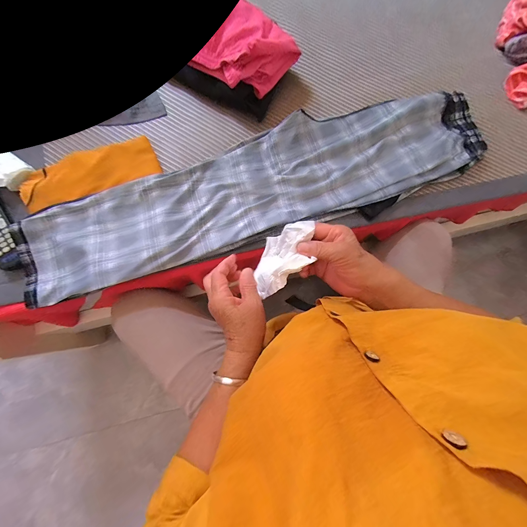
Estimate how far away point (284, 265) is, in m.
0.350
